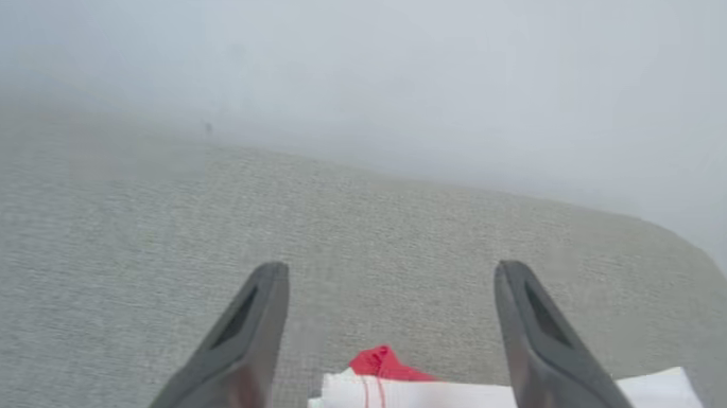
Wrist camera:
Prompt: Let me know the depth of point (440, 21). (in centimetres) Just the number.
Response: 43.2

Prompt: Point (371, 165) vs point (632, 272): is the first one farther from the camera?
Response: yep

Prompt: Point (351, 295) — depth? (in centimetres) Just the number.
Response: 29.0

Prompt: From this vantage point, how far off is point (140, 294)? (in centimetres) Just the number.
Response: 26.6

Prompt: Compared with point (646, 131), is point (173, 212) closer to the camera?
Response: yep

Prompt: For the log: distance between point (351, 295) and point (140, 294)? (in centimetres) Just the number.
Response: 10.7

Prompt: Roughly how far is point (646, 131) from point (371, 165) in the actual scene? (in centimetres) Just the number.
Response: 27.3

